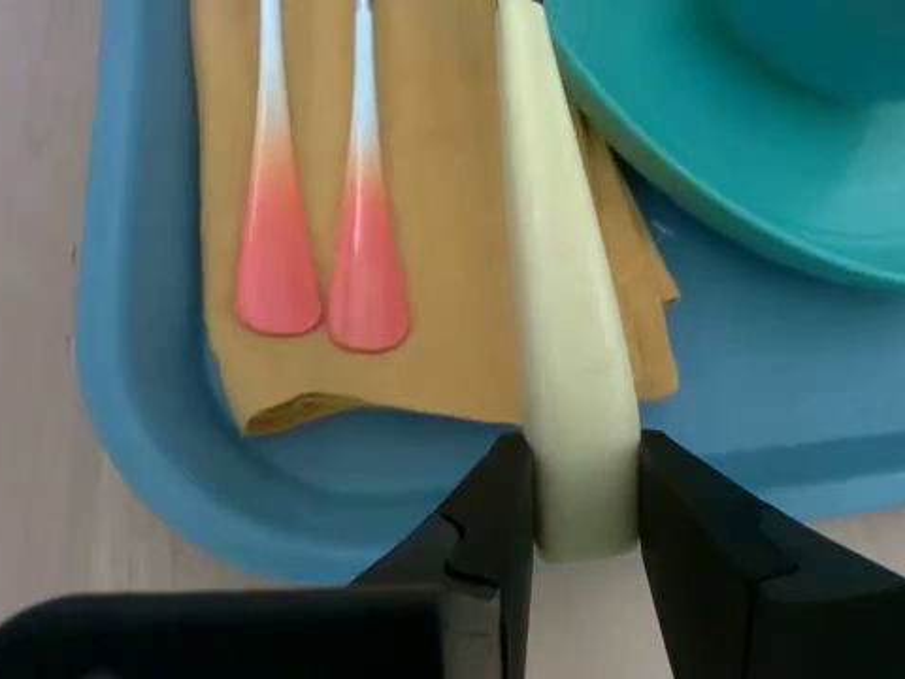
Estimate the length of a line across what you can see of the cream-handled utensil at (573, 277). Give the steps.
True size ~ 1.7 cm
Endpoints: (514, 282), (610, 274)
Size in pixels = sqrt((610 - 514)**2 + (282 - 274)**2) = 96 px
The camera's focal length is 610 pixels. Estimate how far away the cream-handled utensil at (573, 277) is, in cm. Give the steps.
Depth = focal length * true size / size in pixels = 610 * 1.7 / 96 = 10.8 cm
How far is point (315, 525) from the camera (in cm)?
13.7
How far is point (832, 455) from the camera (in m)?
0.182
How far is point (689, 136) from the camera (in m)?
0.211
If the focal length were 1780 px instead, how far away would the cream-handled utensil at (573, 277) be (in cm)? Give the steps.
Depth = focal length * true size / size in pixels = 1780 * 1.7 / 96 = 31.5 cm
